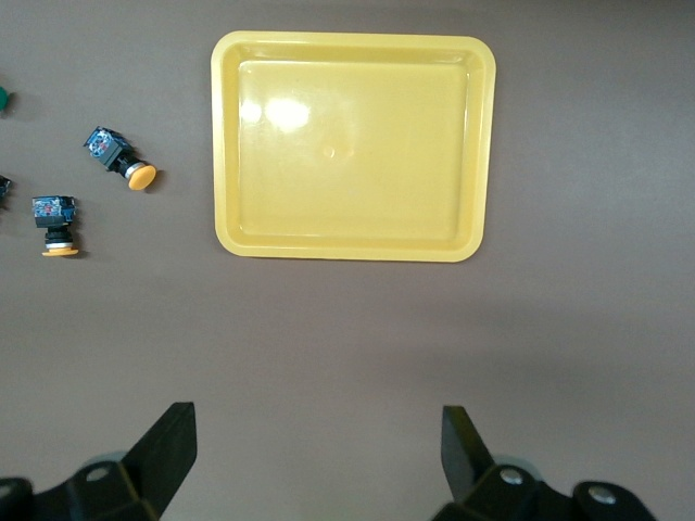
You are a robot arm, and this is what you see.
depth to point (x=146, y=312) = 573 mm
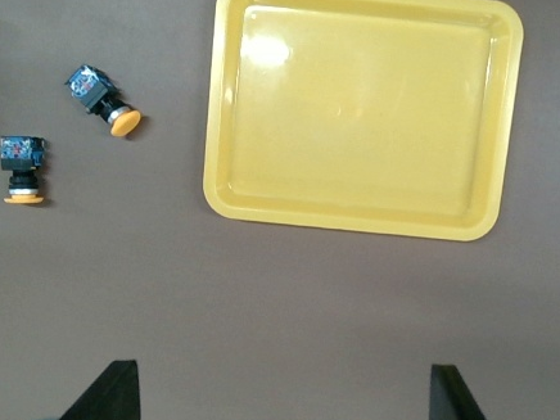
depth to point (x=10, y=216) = 619 mm
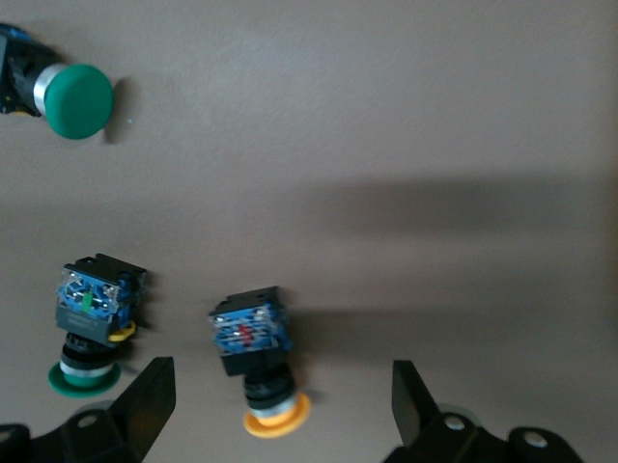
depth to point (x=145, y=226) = 220 mm
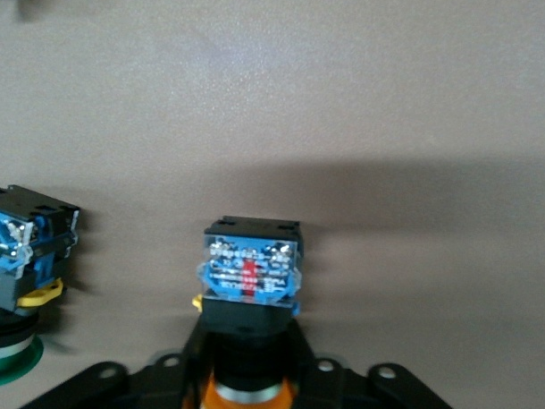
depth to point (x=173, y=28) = 133 mm
